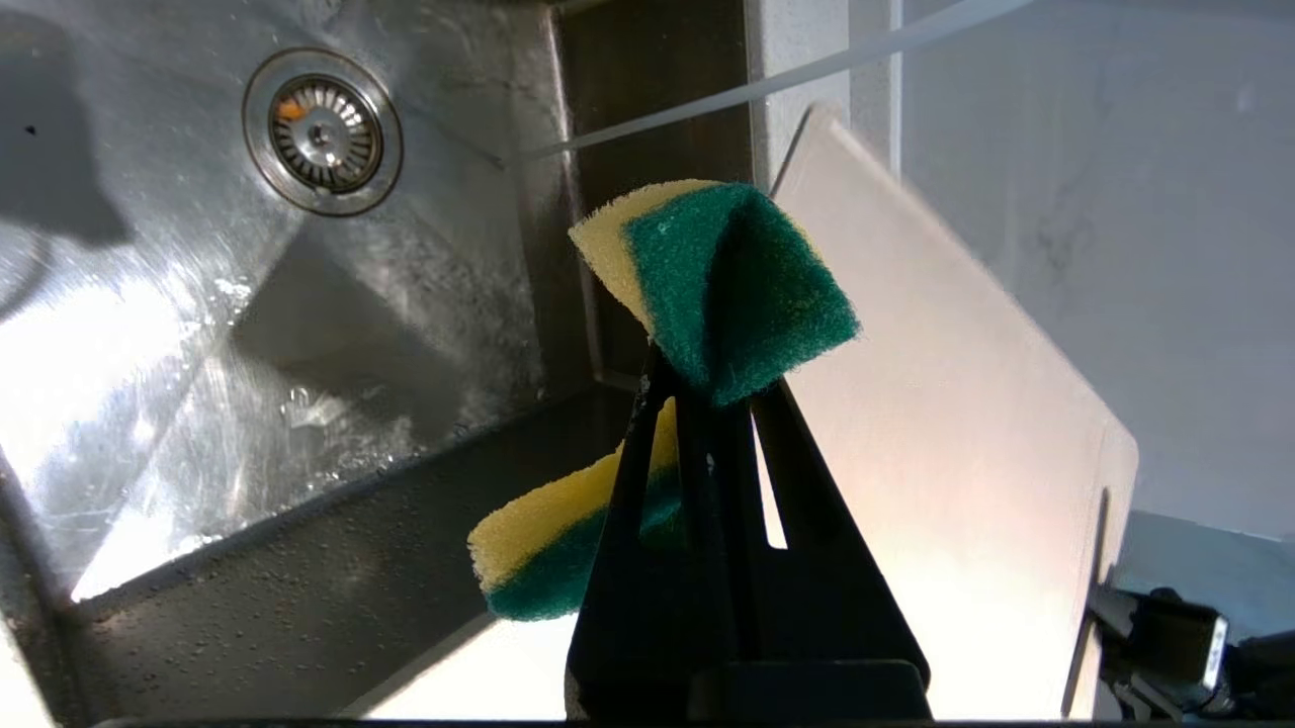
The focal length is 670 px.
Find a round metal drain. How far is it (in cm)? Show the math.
Location: (321, 127)
Endpoints: (322, 51), (322, 212)
Size in pixels = 212 - 51 = 161 px
Actual size: about 11.6 cm
Depth = focal length * actual size / size in pixels = 670 * 11.6 / 161 = 48.3 cm
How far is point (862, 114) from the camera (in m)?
0.641
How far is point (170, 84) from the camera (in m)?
0.410
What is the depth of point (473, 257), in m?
0.592
